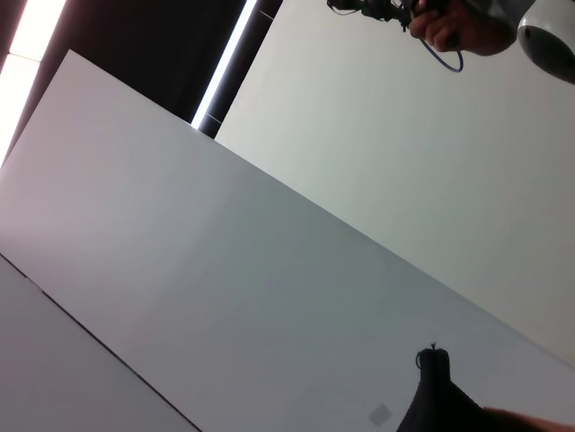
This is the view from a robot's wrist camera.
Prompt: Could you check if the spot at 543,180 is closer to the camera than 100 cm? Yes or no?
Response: no

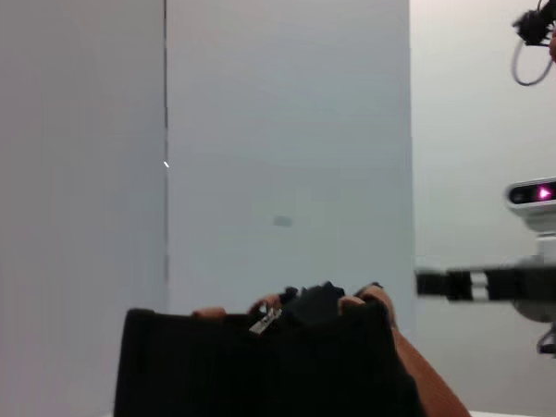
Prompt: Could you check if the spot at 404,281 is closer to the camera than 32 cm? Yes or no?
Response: no

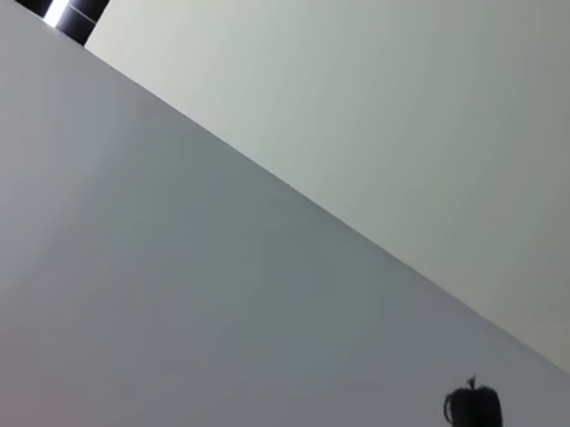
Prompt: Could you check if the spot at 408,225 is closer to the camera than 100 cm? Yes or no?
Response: no

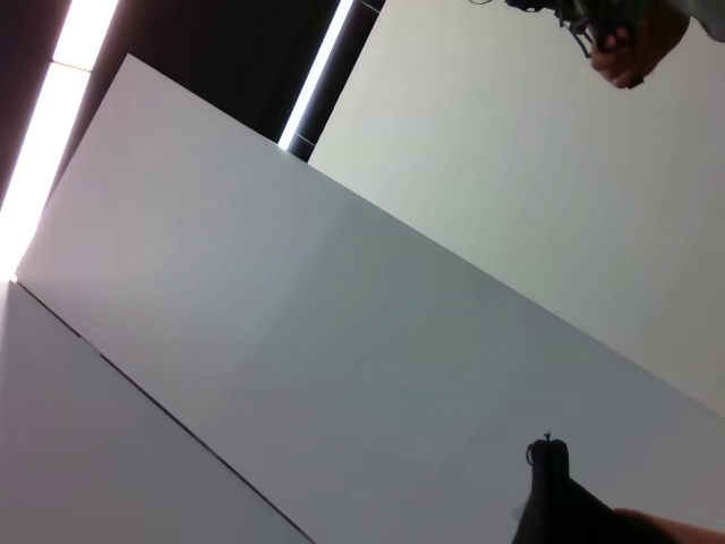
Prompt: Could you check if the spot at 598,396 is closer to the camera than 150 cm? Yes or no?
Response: yes

